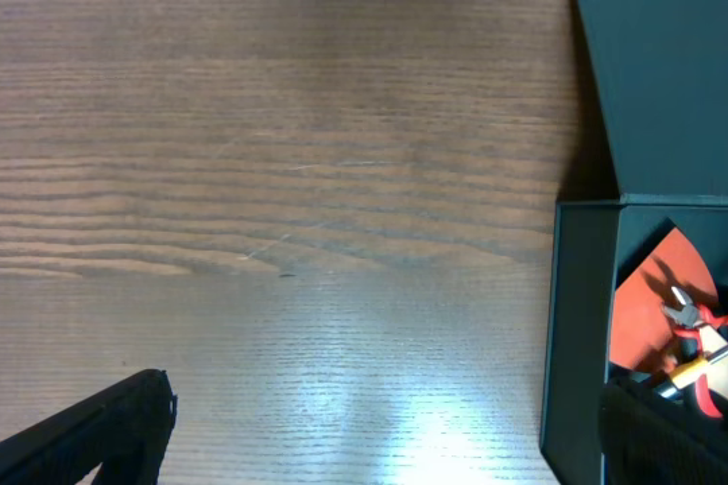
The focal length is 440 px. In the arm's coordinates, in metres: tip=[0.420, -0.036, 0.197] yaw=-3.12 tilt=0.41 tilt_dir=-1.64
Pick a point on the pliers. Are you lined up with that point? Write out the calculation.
Pliers: at (694, 315)
Going straight down, the gripper lands at: (374, 276)
Offset right in the picture: about 0.200 m
Offset up in the picture: about -0.019 m
Picture right, in the arm's axes = (cos(yaw), sin(yaw)) = (cos(-3.12), sin(-3.12)) = (-1.000, -0.022)
Picture up, in the arm's axes = (-sin(yaw), cos(yaw)) = (0.022, -1.000)
Move = offset right * picture right + offset up * picture up = 0.200 * (-1.000, -0.022) + (-0.019) * (0.022, -1.000) = (-0.200, 0.015) m
Target = tip + move = (0.420, -0.036) + (-0.200, 0.015) = (0.220, -0.021) m
Length of the move = sqrt((-0.200)^2 + 0.015^2) = 0.201 m
Lined up (within 0.02 m)? 0.201 >= 0.02, so no
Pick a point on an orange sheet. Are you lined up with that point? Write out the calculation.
Orange sheet: at (673, 267)
Going straight down, the gripper lands at: (374, 276)
Offset right in the picture: about 0.199 m
Offset up in the picture: about 0.009 m
Picture right, in the arm's axes = (cos(yaw), sin(yaw)) = (cos(-3.12), sin(-3.12)) = (-1.000, -0.022)
Picture up, in the arm's axes = (-sin(yaw), cos(yaw)) = (0.022, -1.000)
Move = offset right * picture right + offset up * picture up = 0.199 * (-1.000, -0.022) + 0.009 * (0.022, -1.000) = (-0.199, -0.013) m
Target = tip + move = (0.420, -0.036) + (-0.199, -0.013) = (0.221, -0.049) m
Length of the move = sqrt((-0.199)^2 + (-0.013)^2) = 0.199 m
Lined up (within 0.02 m)? 0.199 >= 0.02, so no
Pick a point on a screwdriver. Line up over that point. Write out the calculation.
Screwdriver: at (688, 371)
Going straight down, the gripper lands at: (374, 276)
Offset right in the picture: about 0.196 m
Offset up in the picture: about -0.054 m
Picture right, in the arm's axes = (cos(yaw), sin(yaw)) = (cos(-3.12), sin(-3.12)) = (-1.000, -0.022)
Picture up, in the arm's axes = (-sin(yaw), cos(yaw)) = (0.022, -1.000)
Move = offset right * picture right + offset up * picture up = 0.196 * (-1.000, -0.022) + (-0.054) * (0.022, -1.000) = (-0.197, 0.050) m
Target = tip + move = (0.420, -0.036) + (-0.197, 0.050) = (0.223, 0.014) m
Length of the move = sqrt((-0.197)^2 + 0.050^2) = 0.203 m
Lined up to begin with (within 0.02 m)? 0.203 >= 0.02, so no
